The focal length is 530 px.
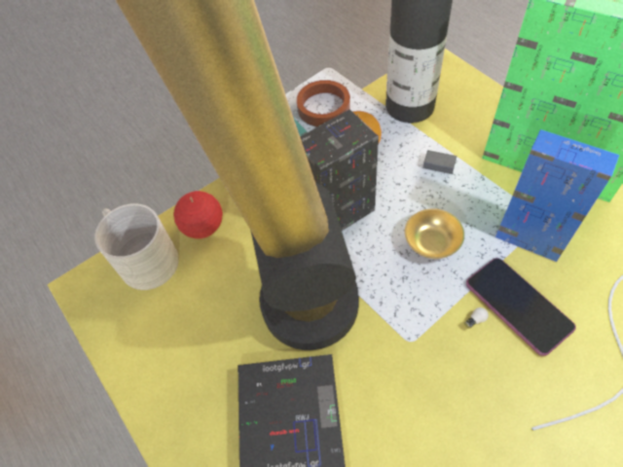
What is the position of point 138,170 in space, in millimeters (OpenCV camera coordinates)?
(-614, -223, 1882)

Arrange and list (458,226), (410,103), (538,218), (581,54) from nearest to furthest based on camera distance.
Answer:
1. (581,54)
2. (538,218)
3. (458,226)
4. (410,103)

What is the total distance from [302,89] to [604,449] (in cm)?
71.3

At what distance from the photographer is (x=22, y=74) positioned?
221.8 centimetres

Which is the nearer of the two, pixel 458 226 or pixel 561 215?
pixel 561 215

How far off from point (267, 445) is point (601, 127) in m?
0.601

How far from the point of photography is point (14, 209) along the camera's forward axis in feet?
5.999

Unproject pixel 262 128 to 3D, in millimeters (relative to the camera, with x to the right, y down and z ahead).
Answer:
(-37, -79, 398)

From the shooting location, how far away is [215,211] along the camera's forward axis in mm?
790

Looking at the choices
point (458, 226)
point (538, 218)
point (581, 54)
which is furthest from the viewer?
point (458, 226)

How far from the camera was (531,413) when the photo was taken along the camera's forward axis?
0.653 meters

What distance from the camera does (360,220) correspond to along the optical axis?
82.3 centimetres

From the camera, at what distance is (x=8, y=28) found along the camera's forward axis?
2.400m

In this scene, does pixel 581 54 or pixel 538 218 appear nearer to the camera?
pixel 581 54

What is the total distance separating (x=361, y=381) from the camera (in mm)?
689

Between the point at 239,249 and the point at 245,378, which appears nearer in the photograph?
the point at 245,378

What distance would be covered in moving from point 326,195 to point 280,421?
0.284 meters

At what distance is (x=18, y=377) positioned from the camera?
1497 millimetres

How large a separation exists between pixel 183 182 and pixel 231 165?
1.469m

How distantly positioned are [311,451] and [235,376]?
145 mm

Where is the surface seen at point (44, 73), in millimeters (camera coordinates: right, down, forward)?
(-1116, -669, 2211)

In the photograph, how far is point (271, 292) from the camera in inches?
22.49

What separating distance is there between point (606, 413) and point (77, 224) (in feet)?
5.339
